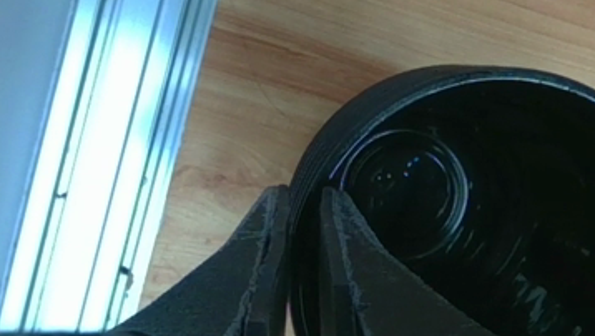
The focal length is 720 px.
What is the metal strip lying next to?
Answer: The silvery metal strip is to the left of the round black container, on the wood surface.
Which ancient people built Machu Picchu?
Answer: The Inca
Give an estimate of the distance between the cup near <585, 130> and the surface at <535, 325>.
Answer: Approximately 51 millimeters
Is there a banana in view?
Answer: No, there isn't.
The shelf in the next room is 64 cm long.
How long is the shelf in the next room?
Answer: The shelf in the next room is 64 cm long.
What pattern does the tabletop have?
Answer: Wood grain
